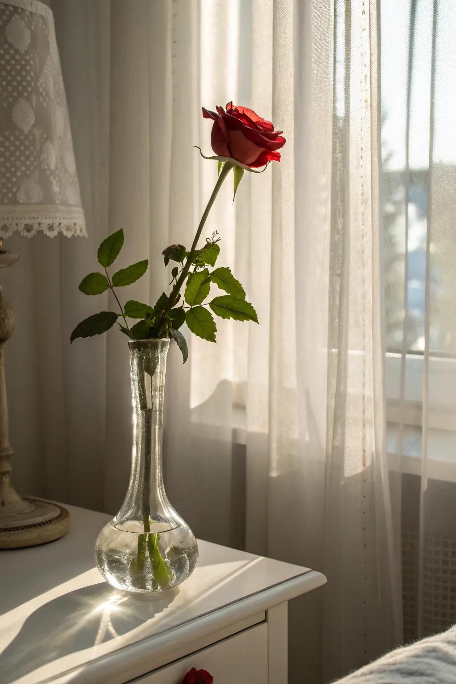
Physically, the narrow vase neck is about 6 inches in length.
Physically, the clear glass vase is about 8 inches in length.
Physically, the red rose at x=244, y=135 is about 3 inches in length.
The bulbous vase base at x=145, y=555 is roughly 3 inches across.
The bulbous vase base at x=145, y=555 sits 37 inches from the camera.
From the lens, the red rose at x=244, y=135 is about 36 inches away.
